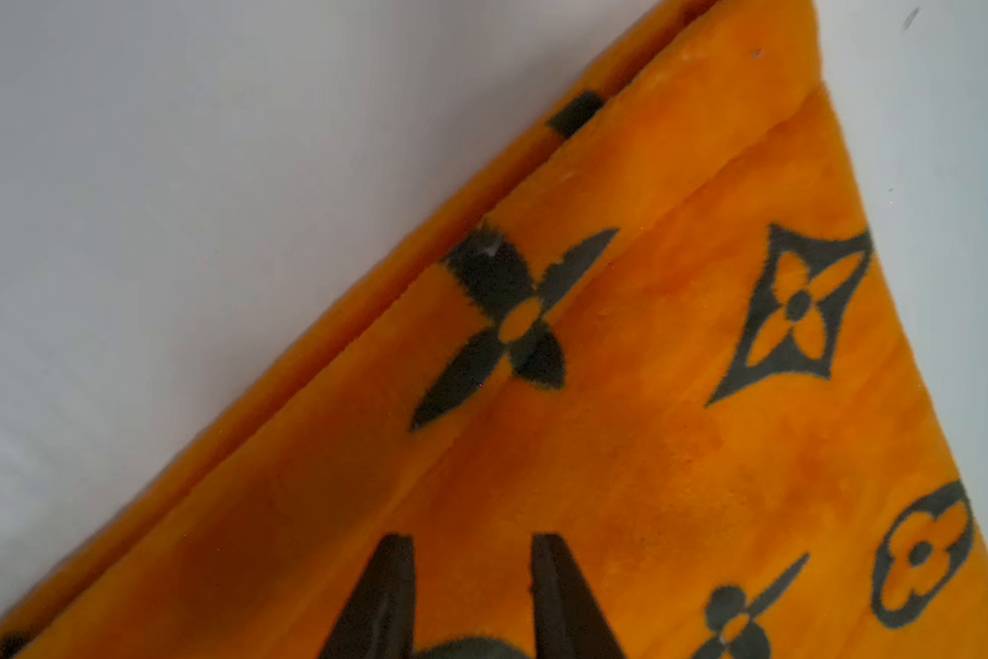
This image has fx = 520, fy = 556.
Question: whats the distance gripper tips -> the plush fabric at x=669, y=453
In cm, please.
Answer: 6.7 cm.

